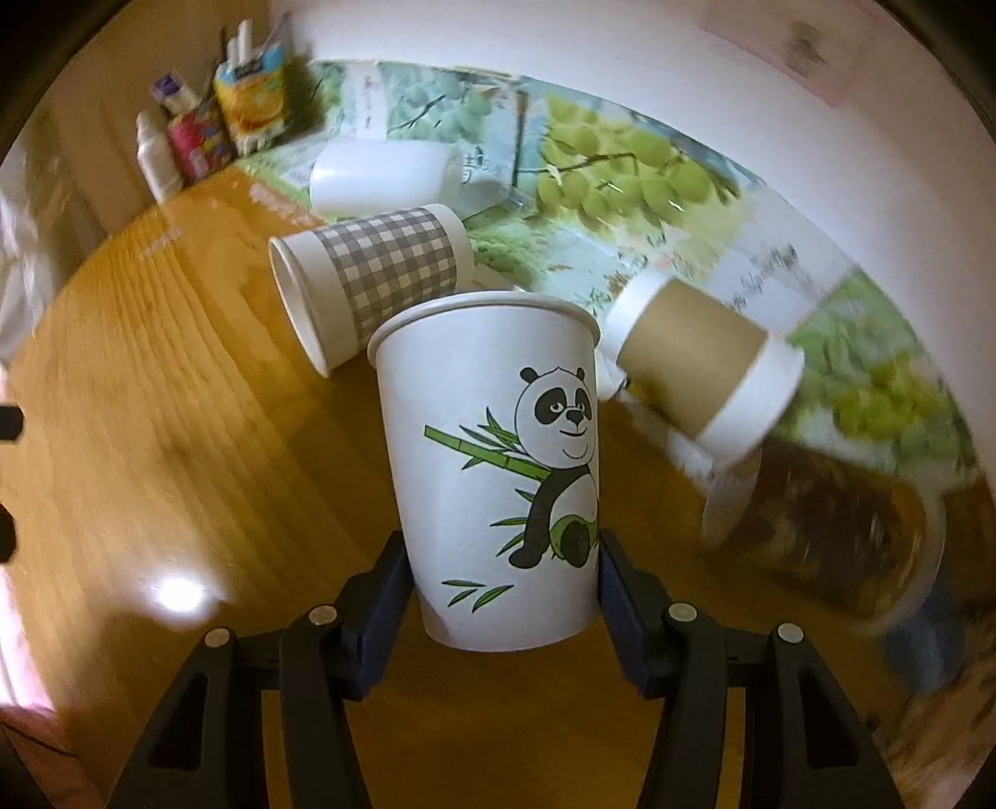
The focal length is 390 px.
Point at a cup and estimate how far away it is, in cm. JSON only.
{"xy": [485, 380], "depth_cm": 8.5}
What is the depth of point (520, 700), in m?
0.131
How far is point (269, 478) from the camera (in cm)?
15.7
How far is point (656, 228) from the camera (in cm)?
19.4
